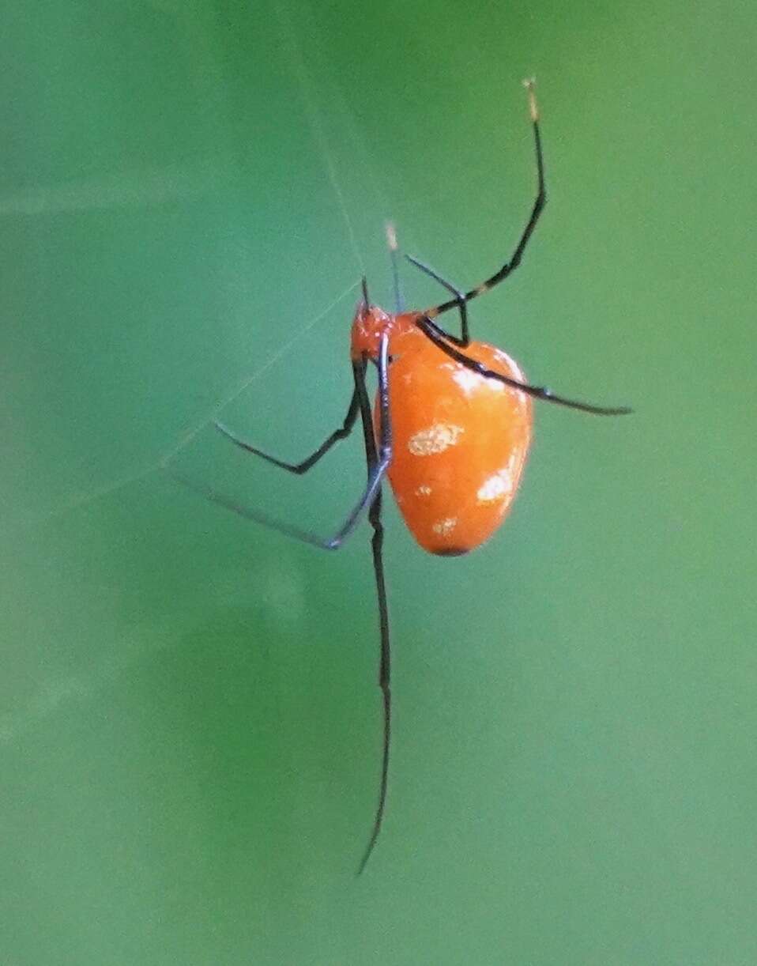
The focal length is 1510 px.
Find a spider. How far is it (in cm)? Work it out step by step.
Location: (427, 433)
Opposite edges: (363, 867), (531, 79)
Size in the image = √((531 − 363)² + (867 − 79)²) = 806 px
True size ≈ 1.2 cm
Distance = focal length × true size ÷ size in the image = 1510 × 1.2 ÷ 806 = 2.2 cm
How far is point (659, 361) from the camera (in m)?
0.027
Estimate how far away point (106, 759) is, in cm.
2.6
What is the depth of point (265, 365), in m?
0.027
